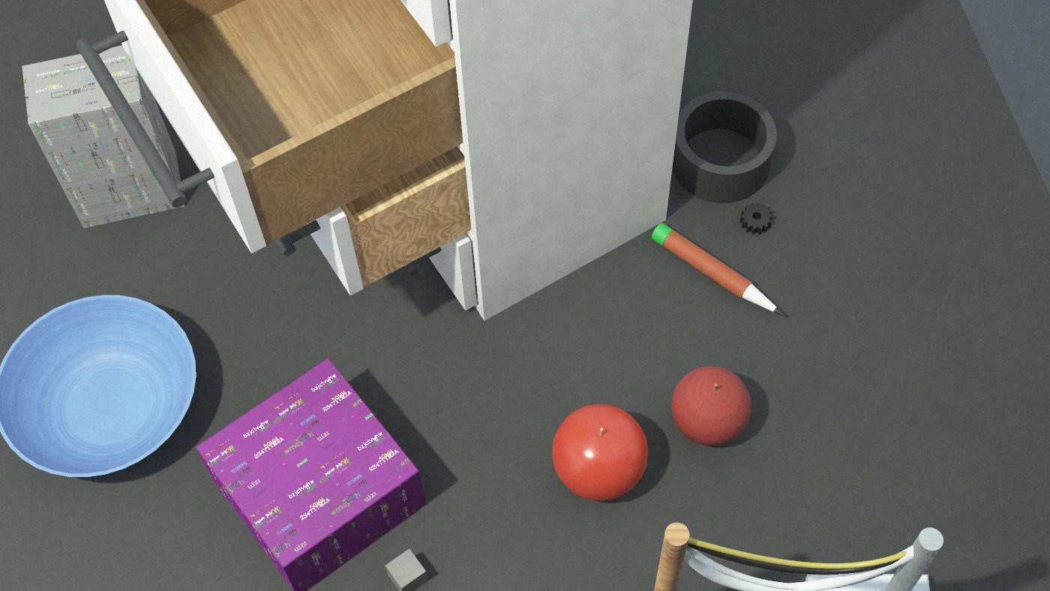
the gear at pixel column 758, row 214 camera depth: 4.5 feet.
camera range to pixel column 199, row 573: 4.0 feet.
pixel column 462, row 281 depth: 4.2 feet.
